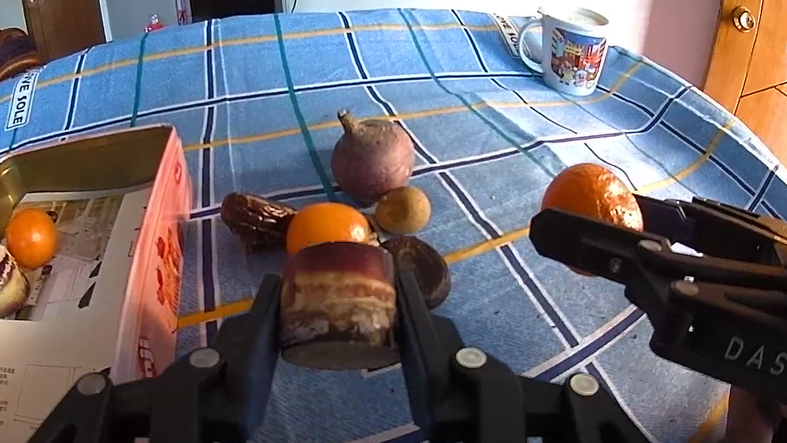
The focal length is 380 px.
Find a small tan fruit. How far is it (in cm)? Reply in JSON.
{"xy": [403, 210], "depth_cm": 19.7}
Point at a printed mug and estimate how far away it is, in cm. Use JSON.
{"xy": [573, 38], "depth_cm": 34.8}
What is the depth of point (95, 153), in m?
0.218
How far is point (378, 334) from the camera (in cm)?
9.0
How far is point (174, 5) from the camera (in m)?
2.324
